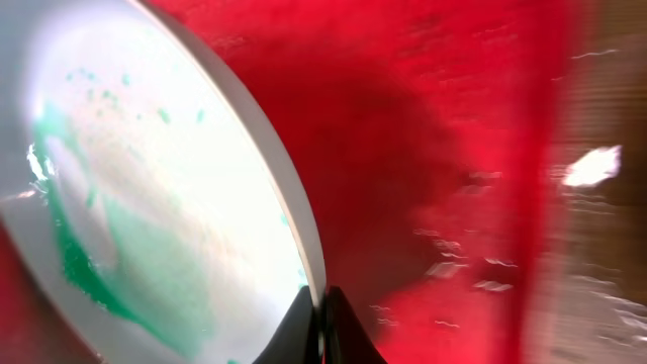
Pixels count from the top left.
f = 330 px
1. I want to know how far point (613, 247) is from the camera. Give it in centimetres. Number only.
17.5
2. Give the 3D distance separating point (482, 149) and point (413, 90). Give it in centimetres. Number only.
4.8
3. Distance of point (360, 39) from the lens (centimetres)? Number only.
17.1
